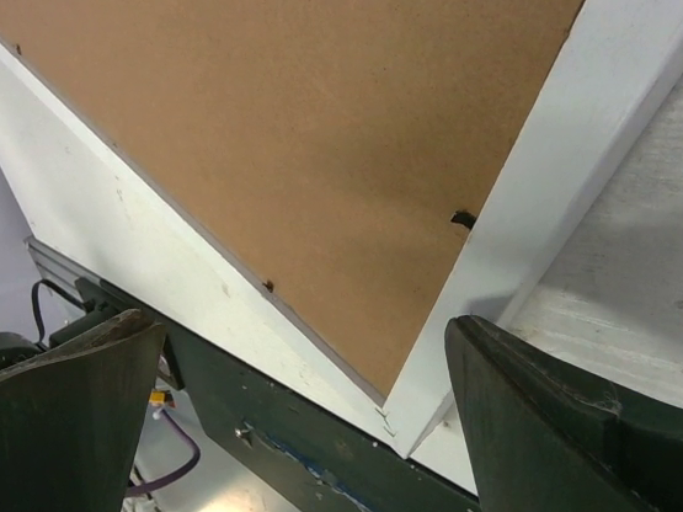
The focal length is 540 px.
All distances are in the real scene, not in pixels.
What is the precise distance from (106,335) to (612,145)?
113 mm

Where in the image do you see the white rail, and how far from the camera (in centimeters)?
[581,120], 10.9 centimeters

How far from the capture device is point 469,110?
0.13 metres

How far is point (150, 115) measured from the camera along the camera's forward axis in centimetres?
24.3

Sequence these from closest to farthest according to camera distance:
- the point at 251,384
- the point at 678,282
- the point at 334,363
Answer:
the point at 678,282 → the point at 334,363 → the point at 251,384

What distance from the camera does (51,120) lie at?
0.41m

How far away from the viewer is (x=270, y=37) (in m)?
0.16

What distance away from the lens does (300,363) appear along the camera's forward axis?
0.986 feet

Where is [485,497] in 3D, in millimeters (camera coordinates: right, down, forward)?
(31, 53, 119)

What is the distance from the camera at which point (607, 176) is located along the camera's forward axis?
0.12 metres

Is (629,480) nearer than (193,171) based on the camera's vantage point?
Yes

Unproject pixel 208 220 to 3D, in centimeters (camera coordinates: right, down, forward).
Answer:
(-6.4, -1.7, 25.2)

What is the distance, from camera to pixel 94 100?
0.925 feet

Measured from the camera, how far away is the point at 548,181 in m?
0.12

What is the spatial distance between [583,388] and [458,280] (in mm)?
65

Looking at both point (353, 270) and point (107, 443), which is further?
point (353, 270)

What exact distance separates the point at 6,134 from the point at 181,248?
1.106ft

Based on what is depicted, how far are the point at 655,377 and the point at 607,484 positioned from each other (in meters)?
0.10
